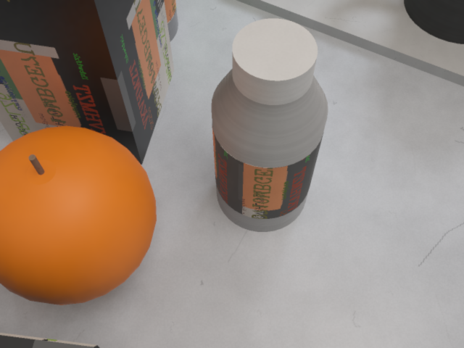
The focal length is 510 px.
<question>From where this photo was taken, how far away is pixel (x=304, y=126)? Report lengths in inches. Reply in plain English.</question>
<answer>The image puts pixel (x=304, y=126) at a depth of 7.6 inches.</answer>
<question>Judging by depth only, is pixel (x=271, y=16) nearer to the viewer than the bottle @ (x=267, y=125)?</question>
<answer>no</answer>
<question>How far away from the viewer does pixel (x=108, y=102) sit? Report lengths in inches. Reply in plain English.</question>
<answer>The depth of pixel (x=108, y=102) is 9.1 inches.</answer>
